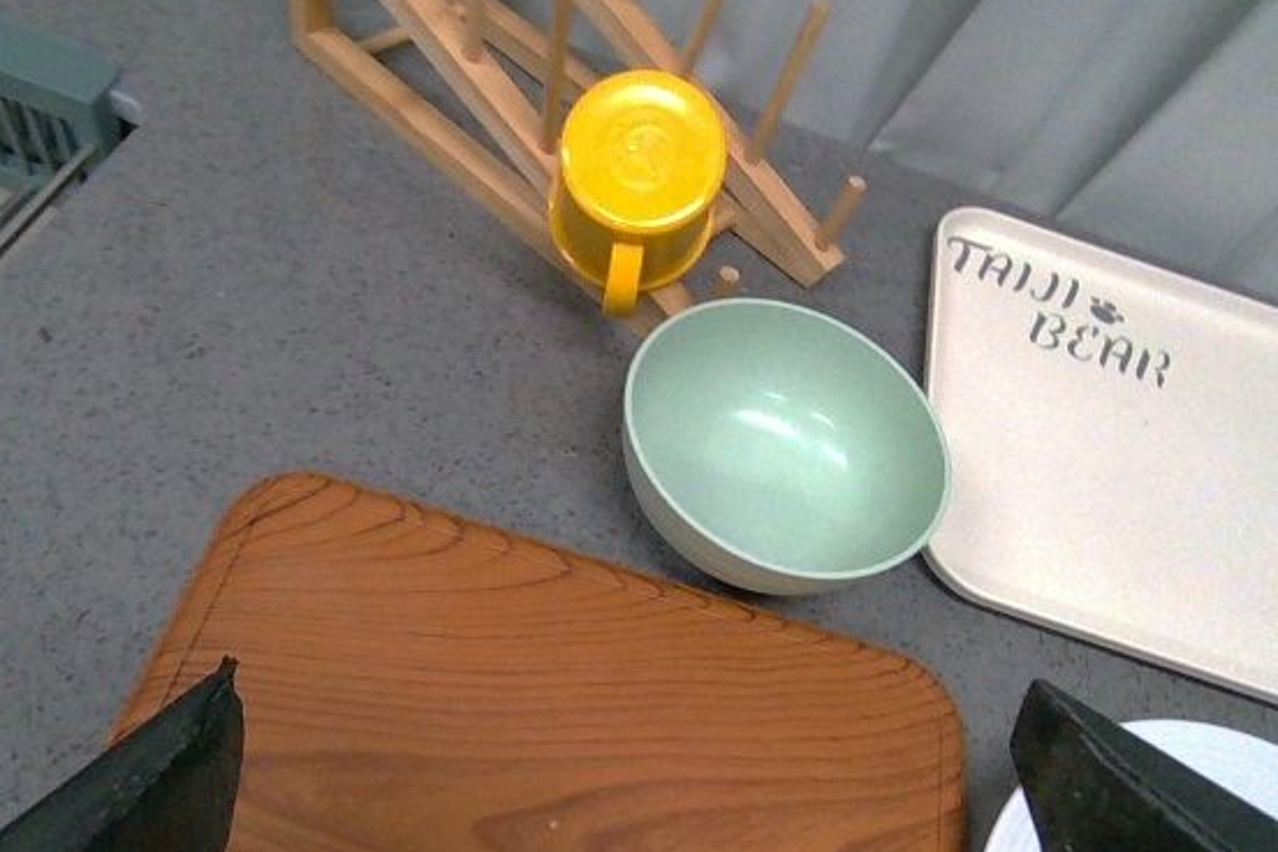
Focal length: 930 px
The overall length of the yellow mug works out to 9.3 cm.
To fit around the yellow mug, the fingers should spread 6.5 cm.
Ranking the yellow mug and the green bowl by depth, the farther comes out as the green bowl.
As the crow flies, the wooden rack @ (471, 77) to the green bowl @ (788, 443) is 22.8 cm.
